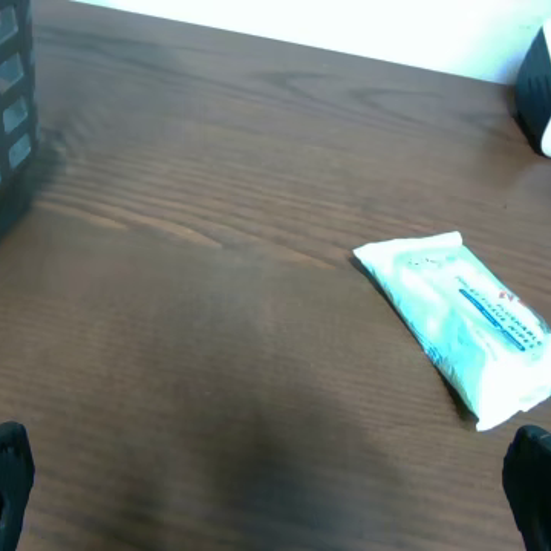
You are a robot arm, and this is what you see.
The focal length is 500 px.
Measure the sideways offset of the blue packet located at (498, 354) from the jaws. Measure in m.
The off-center distance of the blue packet located at (498, 354) from the gripper centerline is 0.116 m to the right.
find the forward offset of the blue packet located at (498, 354) from the fingertips along the gripper's pointing direction
Measure in m.
Measured along the approach axis, the fingertips are short of the blue packet located at (498, 354) by 0.134 m.
